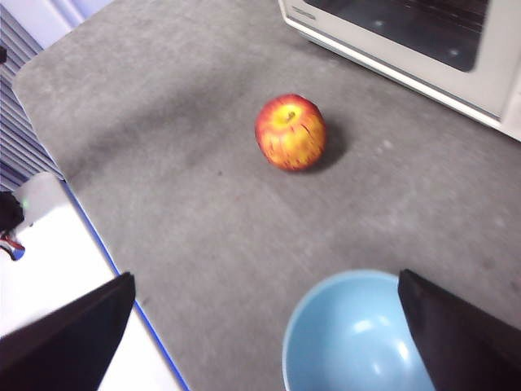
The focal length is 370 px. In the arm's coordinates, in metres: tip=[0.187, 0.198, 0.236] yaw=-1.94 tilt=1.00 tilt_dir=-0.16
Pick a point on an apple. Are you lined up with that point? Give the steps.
Apple: pixel (290, 126)
Spot straight below the gripper: (345, 376)
Gap right in the picture ≈ -0.022 m
Gap up in the picture ≈ 0.211 m
Picture right, in the arm's axes = (cos(yaw), sin(yaw)) = (cos(-1.94), sin(-1.94)) = (-0.361, -0.933)
Picture up, in the arm's axes = (-sin(yaw), cos(yaw)) = (0.933, -0.361)
Move = gap right × picture right + gap up × picture up = -0.022 × (-0.361, -0.933) + 0.211 × (0.933, -0.361) = (0.205, -0.056) m
Target = tip + move = (0.187, 0.198) + (0.205, -0.056) = (0.392, 0.142) m
Length of the move = √(0.205² + (-0.056)²) = 0.213 m
Lined up (within 0.02 m)? 0.213 ≥ 0.02, so no
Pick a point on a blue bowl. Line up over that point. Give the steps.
Blue bowl: pixel (348, 340)
Spot straight below the gripper: (345, 376)
Gap right in the picture ≈ 0.006 m
Gap up in the picture ≈ 0.026 m
Picture right, in the arm's axes = (cos(yaw), sin(yaw)) = (cos(-1.94), sin(-1.94)) = (-0.361, -0.933)
Picture up, in the arm's axes = (-sin(yaw), cos(yaw)) = (0.933, -0.361)
Move = gap right × picture right + gap up × picture up = 0.006 × (-0.361, -0.933) + 0.026 × (0.933, -0.361) = (0.022, -0.015) m
Target = tip + move = (0.187, 0.198) + (0.022, -0.015) = (0.209, 0.183) m
Length of the move = √(0.022² + (-0.015)²) = 0.027 m
Lined up before moving (within 0.02 m)? 0.027 ≥ 0.02, so no
